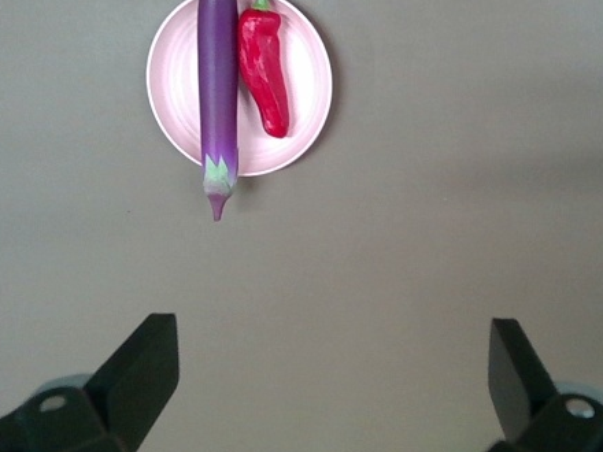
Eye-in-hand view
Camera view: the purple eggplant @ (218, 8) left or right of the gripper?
Left.
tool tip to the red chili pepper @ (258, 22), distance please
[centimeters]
About 41.5 cm.
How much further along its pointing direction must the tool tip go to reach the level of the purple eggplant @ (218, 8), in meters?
About 0.358 m.
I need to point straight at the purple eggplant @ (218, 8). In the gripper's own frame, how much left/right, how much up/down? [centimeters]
Left by 13.3 cm and up by 16.5 cm.
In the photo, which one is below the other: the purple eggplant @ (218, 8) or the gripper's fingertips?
The gripper's fingertips.
